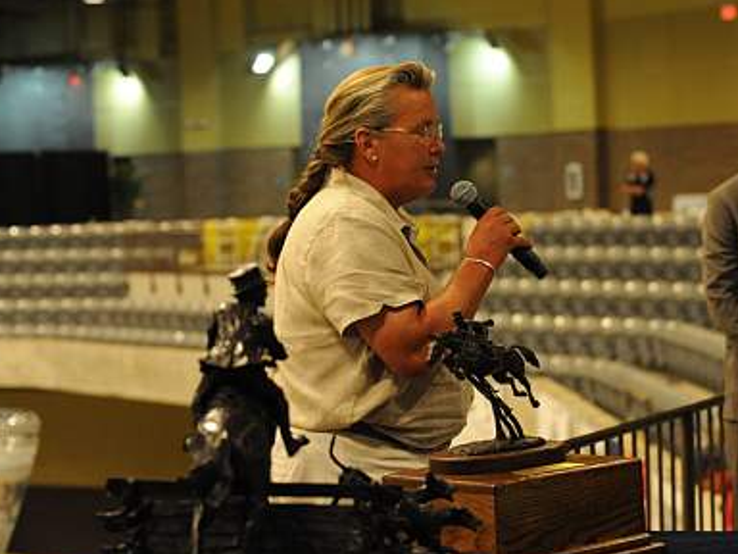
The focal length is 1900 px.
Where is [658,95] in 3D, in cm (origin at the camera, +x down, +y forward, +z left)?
(-211, 2209, -337)

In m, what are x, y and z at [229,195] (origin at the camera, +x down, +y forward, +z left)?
(-1.13, 26.37, 1.93)

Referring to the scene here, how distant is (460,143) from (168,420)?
7105 millimetres

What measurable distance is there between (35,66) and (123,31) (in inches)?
59.5

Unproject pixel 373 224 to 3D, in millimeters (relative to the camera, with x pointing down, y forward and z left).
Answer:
(-78, 2810, -7)

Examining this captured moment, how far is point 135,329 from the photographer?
16.3 m

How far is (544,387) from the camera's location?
33.5 feet

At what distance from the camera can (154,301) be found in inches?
645

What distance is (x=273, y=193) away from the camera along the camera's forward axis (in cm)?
2588

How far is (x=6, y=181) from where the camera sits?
1022 inches

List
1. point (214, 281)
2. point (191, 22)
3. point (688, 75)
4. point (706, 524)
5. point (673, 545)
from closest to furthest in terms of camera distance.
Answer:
point (673, 545), point (706, 524), point (214, 281), point (688, 75), point (191, 22)

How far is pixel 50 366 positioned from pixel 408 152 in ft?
48.7

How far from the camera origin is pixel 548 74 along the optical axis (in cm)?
2296

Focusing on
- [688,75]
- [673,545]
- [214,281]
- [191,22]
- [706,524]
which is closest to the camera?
[673,545]

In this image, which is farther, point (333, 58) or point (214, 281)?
point (333, 58)

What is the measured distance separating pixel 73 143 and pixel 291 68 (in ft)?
13.4

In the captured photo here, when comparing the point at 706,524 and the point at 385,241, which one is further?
the point at 706,524

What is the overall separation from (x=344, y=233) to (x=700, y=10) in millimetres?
19506

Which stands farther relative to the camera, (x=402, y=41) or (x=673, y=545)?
(x=402, y=41)

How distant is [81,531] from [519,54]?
8.17 m

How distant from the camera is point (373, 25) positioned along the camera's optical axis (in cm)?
2482

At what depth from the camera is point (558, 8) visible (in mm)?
22748

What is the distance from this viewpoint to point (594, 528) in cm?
251
